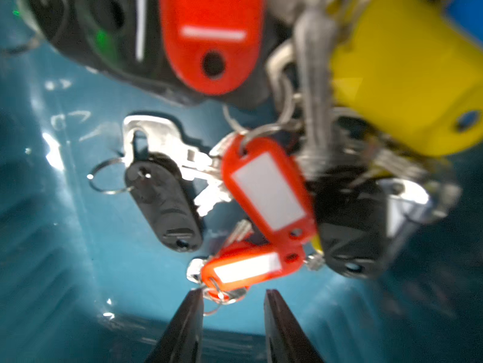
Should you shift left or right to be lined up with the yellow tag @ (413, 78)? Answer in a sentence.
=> From the hand's current position, the yellow tag @ (413, 78) is to the right.
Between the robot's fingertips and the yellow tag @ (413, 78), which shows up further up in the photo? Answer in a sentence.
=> In the photo, the yellow tag @ (413, 78) appears further up.
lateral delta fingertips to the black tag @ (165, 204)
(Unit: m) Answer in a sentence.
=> In the left-right direction, the black tag @ (165, 204) is displaced from the claw by 0.029 m to the left.
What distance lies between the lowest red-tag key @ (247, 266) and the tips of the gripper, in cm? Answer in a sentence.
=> The lowest red-tag key @ (247, 266) lies roughly 1.7 cm from the fingertips.
